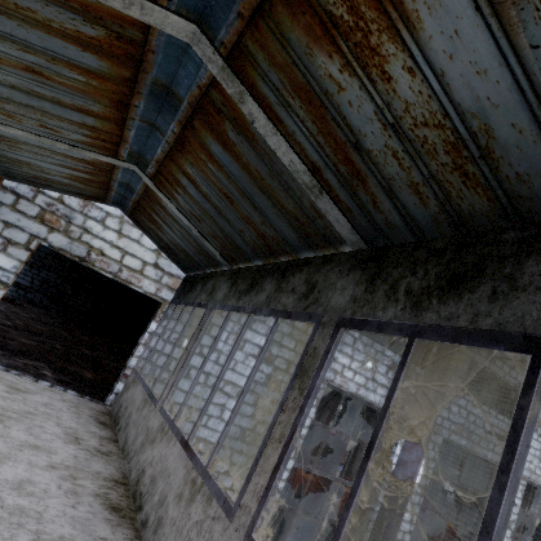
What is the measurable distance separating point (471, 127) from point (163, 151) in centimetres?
352

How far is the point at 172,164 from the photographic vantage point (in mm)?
4658

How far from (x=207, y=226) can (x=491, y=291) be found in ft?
13.3

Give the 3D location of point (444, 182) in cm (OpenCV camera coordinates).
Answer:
(91, -46, 206)

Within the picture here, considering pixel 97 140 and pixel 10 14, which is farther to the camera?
pixel 97 140

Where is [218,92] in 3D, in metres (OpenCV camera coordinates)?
(-0.34, -1.24, 2.98)

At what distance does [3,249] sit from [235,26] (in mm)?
7001

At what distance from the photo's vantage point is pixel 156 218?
22.8 feet

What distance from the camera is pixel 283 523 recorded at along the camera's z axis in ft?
48.3

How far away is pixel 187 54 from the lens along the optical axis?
2921 millimetres

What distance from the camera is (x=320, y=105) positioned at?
2328 millimetres

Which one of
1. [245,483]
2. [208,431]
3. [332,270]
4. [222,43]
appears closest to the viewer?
[222,43]

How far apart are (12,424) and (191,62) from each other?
4.82 meters

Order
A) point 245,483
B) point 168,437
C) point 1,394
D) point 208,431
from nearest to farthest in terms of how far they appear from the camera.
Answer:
point 245,483 < point 168,437 < point 1,394 < point 208,431

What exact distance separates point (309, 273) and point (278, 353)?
625 centimetres

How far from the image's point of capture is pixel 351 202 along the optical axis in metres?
2.78

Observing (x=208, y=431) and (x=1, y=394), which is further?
(x=208, y=431)

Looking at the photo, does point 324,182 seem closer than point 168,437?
Yes

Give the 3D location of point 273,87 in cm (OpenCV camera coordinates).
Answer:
(3, -109, 252)

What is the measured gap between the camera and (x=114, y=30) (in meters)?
2.86

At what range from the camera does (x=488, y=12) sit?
1.38 meters

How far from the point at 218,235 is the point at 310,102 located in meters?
3.15

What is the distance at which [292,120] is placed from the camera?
8.57 feet
